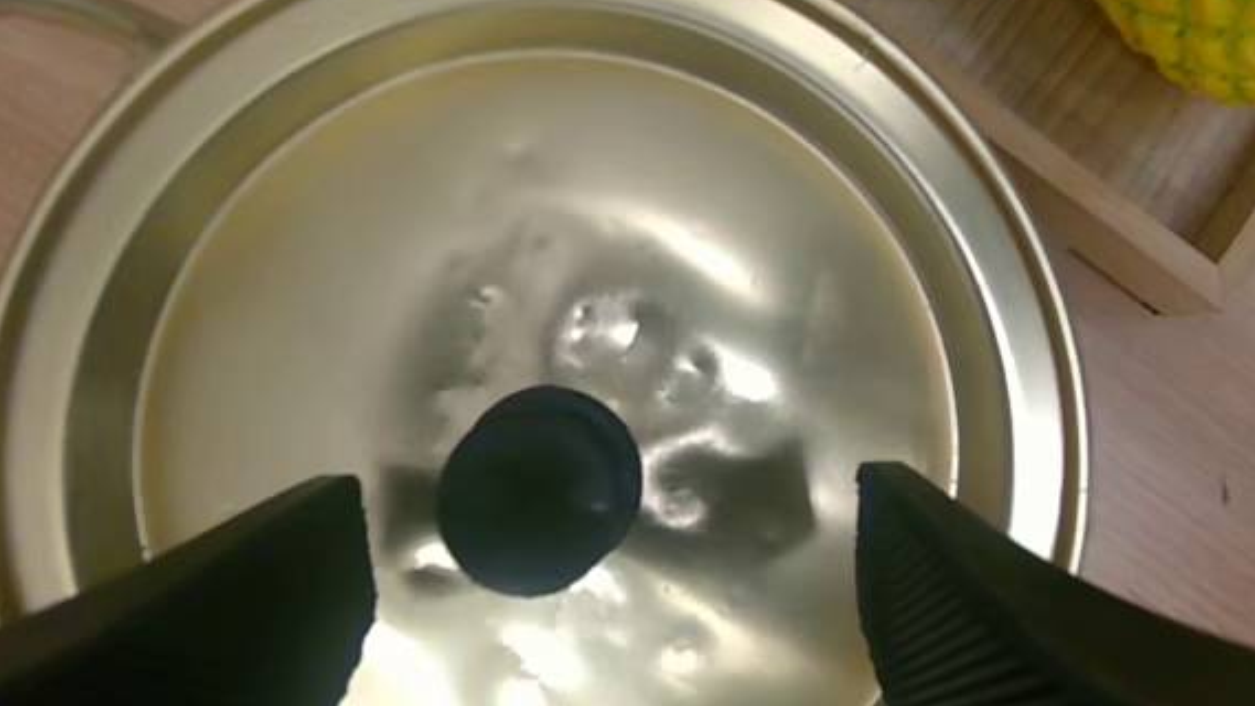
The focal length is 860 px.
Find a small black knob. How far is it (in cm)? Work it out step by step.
Position in the image: (543, 484)
Edges: (475, 427), (603, 555)
Span in pixels = sqrt((603 - 475)^2 + (555 - 427)^2) = 181 px
Physical span ≈ 2.4 cm
Distance = focal length * physical span / span in pixels = 860 * 2.4 / 181 = 11.4 cm
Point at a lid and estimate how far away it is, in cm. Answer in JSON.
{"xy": [473, 164], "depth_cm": 13.4}
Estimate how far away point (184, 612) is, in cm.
7.7
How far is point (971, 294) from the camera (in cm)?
14.0
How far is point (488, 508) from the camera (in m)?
0.105
